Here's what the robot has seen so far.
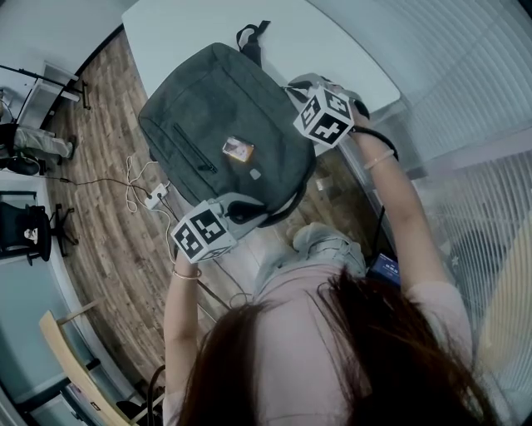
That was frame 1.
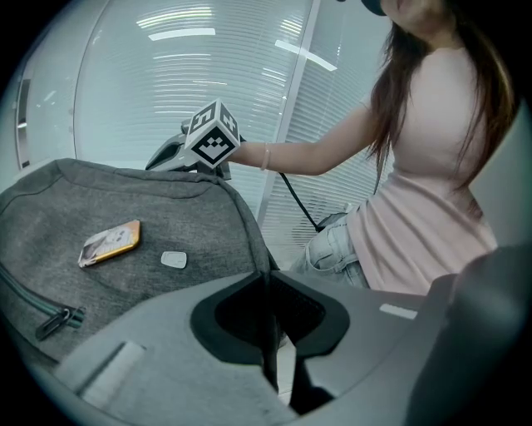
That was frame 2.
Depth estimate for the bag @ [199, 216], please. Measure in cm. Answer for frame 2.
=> Approximately 13.9 centimeters
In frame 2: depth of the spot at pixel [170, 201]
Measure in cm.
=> Approximately 14.6 centimeters
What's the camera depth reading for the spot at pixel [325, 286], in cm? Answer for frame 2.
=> Approximately 7.4 centimeters
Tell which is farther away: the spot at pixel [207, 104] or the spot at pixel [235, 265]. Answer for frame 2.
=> The spot at pixel [207, 104]
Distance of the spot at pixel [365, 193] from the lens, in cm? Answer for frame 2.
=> Approximately 73.4 centimeters
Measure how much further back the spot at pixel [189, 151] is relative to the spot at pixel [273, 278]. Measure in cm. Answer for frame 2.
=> Approximately 6.1 centimeters
